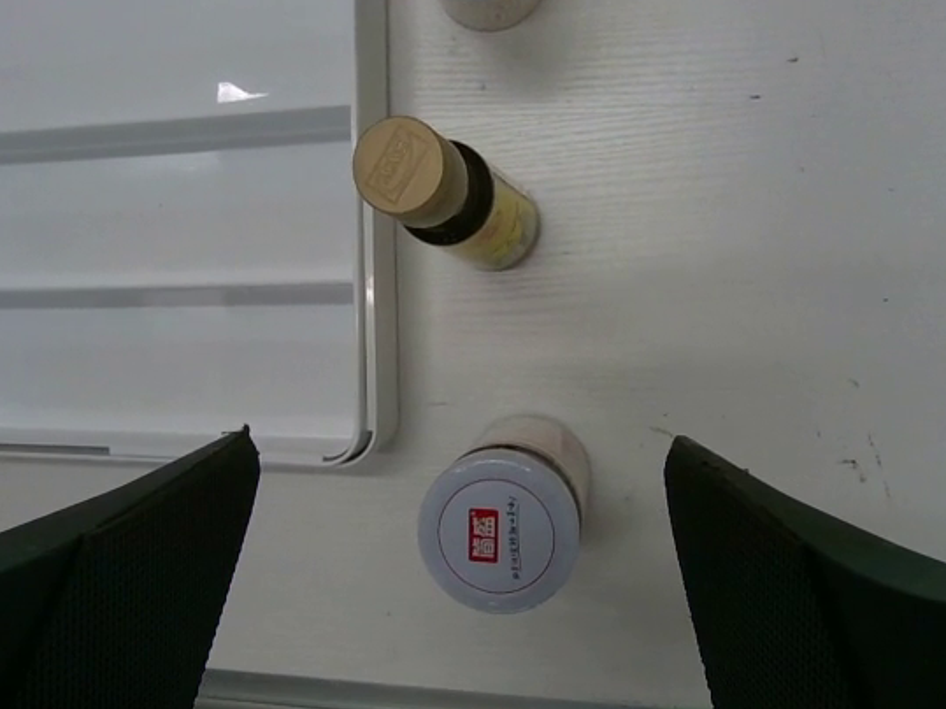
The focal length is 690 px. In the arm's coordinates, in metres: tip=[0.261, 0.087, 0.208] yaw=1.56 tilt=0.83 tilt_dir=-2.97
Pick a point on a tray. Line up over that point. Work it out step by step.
Tray: at (162, 265)
Spot straight below the gripper: (553, 380)
Gap right in the picture: about -0.211 m
Gap up in the picture: about 0.057 m
Picture right, in the arm's axes = (cos(yaw), sin(yaw)) = (cos(1.56), sin(1.56)) = (0.011, 1.000)
Picture up, in the arm's axes = (-sin(yaw), cos(yaw)) = (-1.000, 0.011)
Move = gap right * picture right + gap up * picture up = -0.211 * (0.011, 1.000) + 0.057 * (-1.000, 0.011) = (-0.059, -0.210) m
Target = tip + move = (0.261, 0.087) + (-0.059, -0.210) = (0.202, -0.123) m
Length of the move = sqrt((-0.059)^2 + (-0.210)^2) = 0.218 m
Lined up before the move (within 0.02 m)? 0.218 >= 0.02, so no
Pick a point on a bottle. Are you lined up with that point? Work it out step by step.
Bottle: at (420, 178)
Spot straight below the gripper: (553, 380)
Gap right in the picture: about -0.022 m
Gap up in the picture: about 0.068 m
Picture right, in the arm's axes = (cos(yaw), sin(yaw)) = (cos(1.56), sin(1.56)) = (0.011, 1.000)
Picture up, in the arm's axes = (-sin(yaw), cos(yaw)) = (-1.000, 0.011)
Move = gap right * picture right + gap up * picture up = -0.022 * (0.011, 1.000) + 0.068 * (-1.000, 0.011) = (-0.068, -0.021) m
Target = tip + move = (0.261, 0.087) + (-0.068, -0.021) = (0.193, 0.066) m
Length of the move = sqrt((-0.068)^2 + (-0.021)^2) = 0.071 m
Lined up (within 0.02 m)? 0.071 >= 0.02, so no
